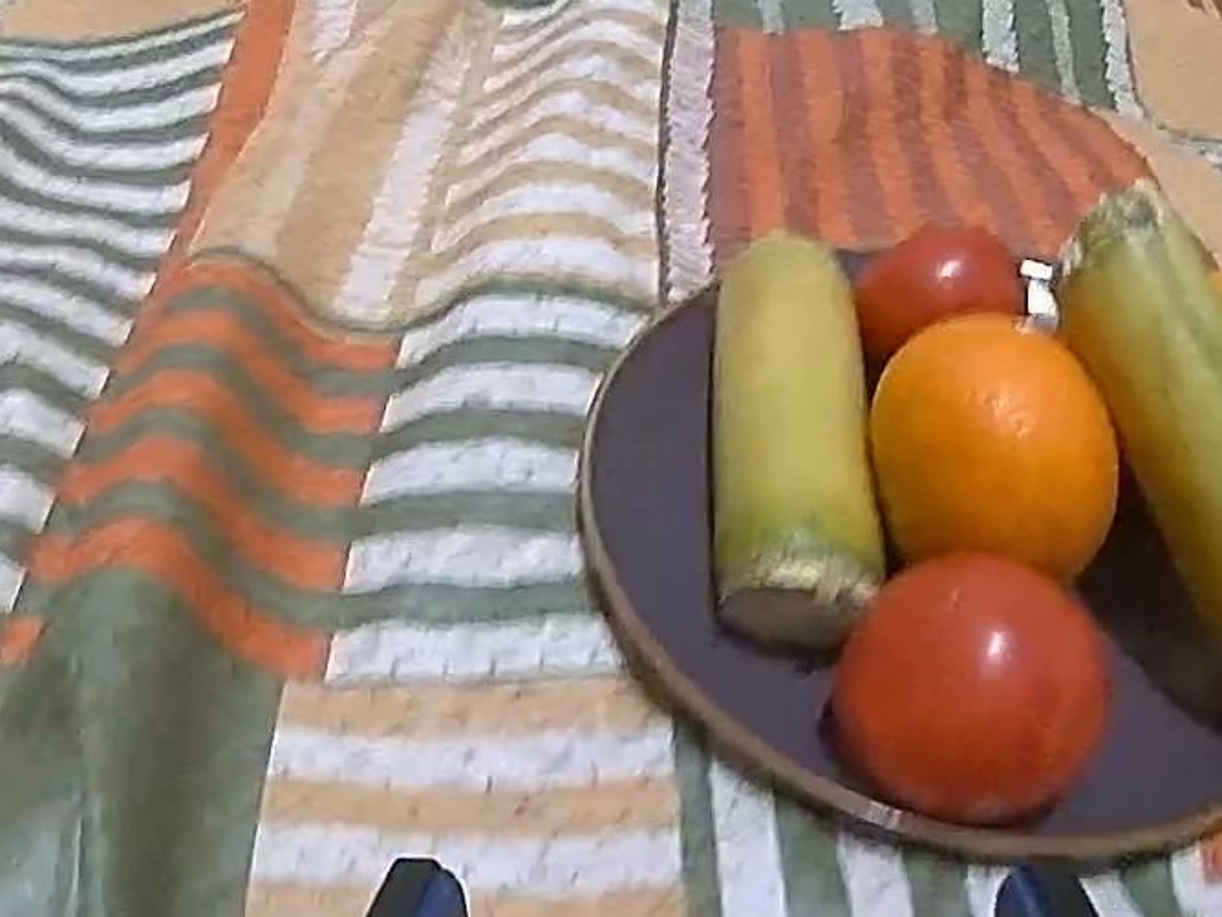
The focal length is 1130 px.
Would the horizontal pixel coordinate of the centre be smaller than that of the red tomato @ (972, 681)?
yes
Is the right half of the image free of the red tomato @ (972, 681)?
no
